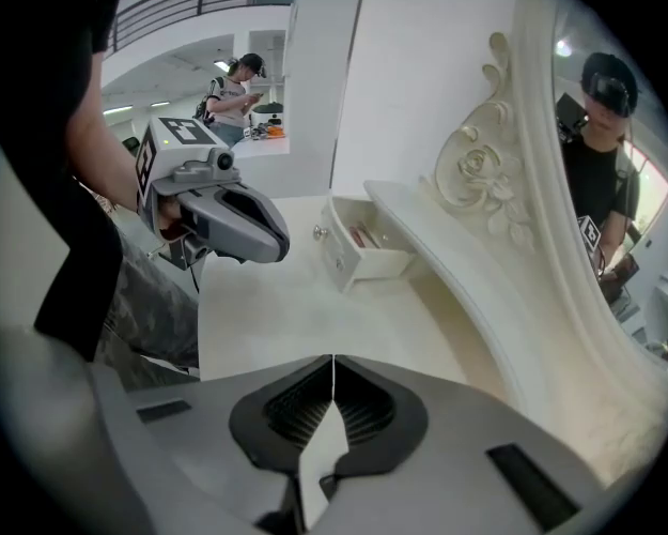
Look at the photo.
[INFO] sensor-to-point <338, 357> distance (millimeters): 101
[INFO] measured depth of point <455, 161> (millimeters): 202
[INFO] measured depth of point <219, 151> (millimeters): 123
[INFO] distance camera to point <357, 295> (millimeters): 231
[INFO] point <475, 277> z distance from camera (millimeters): 154
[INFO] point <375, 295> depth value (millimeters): 234
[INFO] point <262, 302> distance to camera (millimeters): 206
